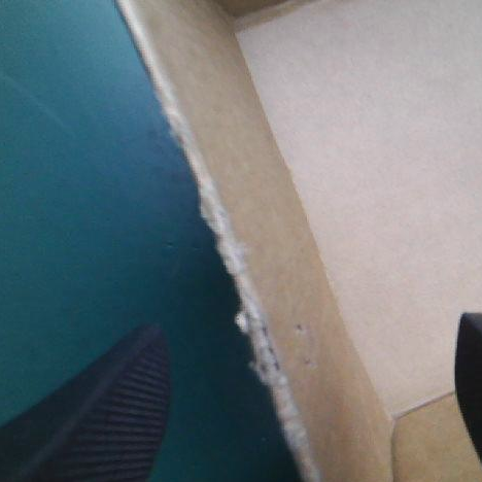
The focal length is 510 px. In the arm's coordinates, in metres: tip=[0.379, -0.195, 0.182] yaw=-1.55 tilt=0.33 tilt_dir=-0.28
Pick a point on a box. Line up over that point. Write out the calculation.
Box: at (444, 170)
Going straight down, the gripper lands at: (286, 287)
Offset right in the picture ≈ 0.067 m
Offset up in the picture ≈ 0.047 m
Picture right, in the arm's axes = (cos(yaw), sin(yaw)) = (cos(-1.55), sin(-1.55)) = (0.021, -1.000)
Picture up, in the arm's axes = (-sin(yaw), cos(yaw)) = (1.000, 0.021)
Move = offset right × picture right + offset up × picture up = 0.067 × (0.021, -1.000) + 0.047 × (1.000, 0.021) = (0.048, -0.066) m
New position = tip + move = (0.379, -0.195) + (0.048, -0.066) = (0.427, -0.261) m
Length of the move = √(0.048² + (-0.066)²) = 0.082 m
Lined up to begin with (within 0.02 m)? 0.082 ≥ 0.02, so no
